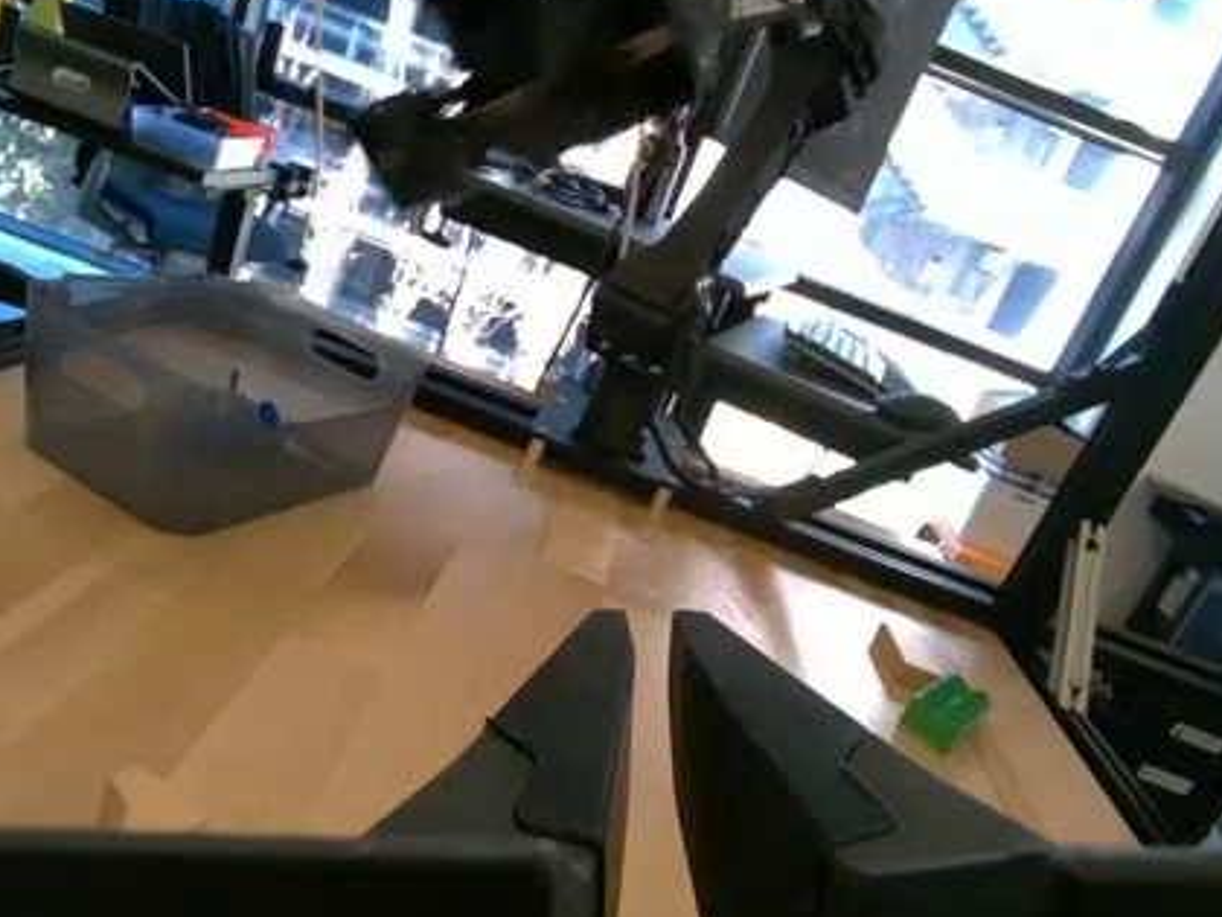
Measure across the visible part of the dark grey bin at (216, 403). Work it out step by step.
Actual size ~ 21.2 cm
Edges: (27, 407), (408, 407)
Size in pixels = 408 - 27 = 381 px
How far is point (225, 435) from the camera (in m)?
0.47
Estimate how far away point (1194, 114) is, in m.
3.24
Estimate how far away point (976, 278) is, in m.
3.58
